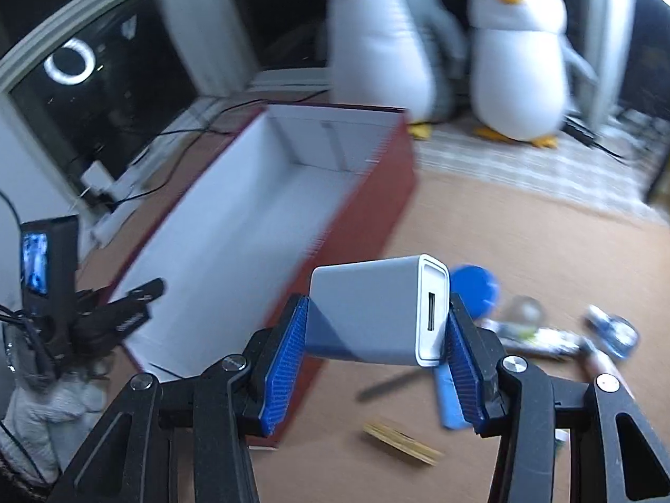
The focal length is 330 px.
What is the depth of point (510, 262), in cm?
28.5
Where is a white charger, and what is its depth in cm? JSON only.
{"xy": [380, 310], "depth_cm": 10.0}
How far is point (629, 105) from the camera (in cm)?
33.5
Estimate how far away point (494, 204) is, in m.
0.33
